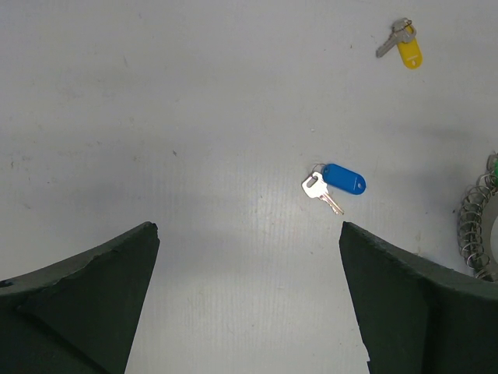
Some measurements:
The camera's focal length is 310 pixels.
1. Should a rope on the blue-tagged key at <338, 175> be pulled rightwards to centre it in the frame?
No
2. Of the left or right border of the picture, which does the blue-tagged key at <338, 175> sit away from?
Left
